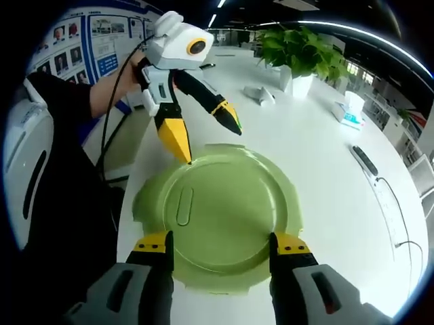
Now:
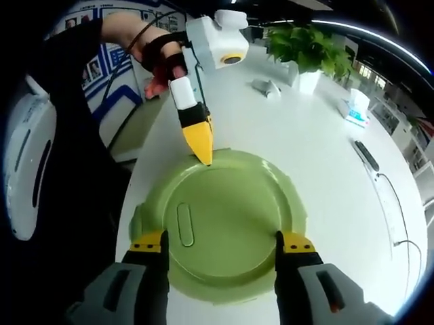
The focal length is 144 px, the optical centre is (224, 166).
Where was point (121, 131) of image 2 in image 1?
[111, 142]
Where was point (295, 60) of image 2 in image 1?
[288, 64]
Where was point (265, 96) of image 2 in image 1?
[259, 104]
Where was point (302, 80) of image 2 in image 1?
[295, 85]
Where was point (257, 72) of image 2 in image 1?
[248, 80]
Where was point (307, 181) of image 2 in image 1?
[310, 195]
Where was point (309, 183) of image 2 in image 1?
[312, 197]
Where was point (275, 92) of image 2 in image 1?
[269, 99]
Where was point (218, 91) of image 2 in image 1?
hidden
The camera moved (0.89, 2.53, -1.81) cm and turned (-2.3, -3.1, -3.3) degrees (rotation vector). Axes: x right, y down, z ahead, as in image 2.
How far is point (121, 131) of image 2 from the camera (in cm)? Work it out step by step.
In image 1: (111, 142)
Lens distortion: too large to triangulate
Depth by eye ≈ 165.9 cm
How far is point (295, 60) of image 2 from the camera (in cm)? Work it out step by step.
In image 1: (288, 64)
Lens distortion: too large to triangulate
Depth by eye ≈ 38.3 cm
